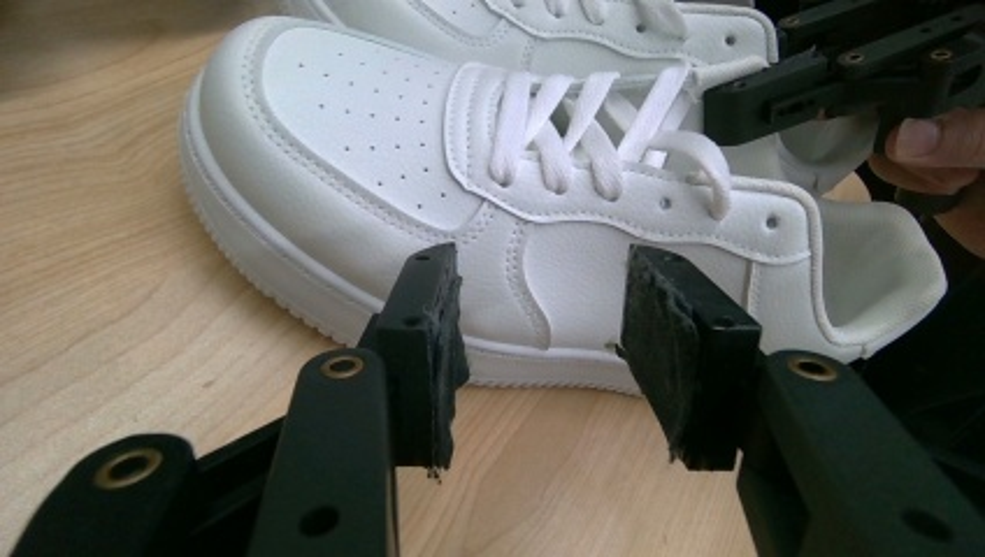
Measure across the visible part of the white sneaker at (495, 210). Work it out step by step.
True size ≈ 25.8 cm
Opposite edges: (188, 183), (933, 250)
Apparent size = √((933 − 188)² + (250 − 183)²) = 748 px
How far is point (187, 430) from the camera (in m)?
0.144
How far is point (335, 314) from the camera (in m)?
0.155
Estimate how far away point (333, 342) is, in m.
0.175
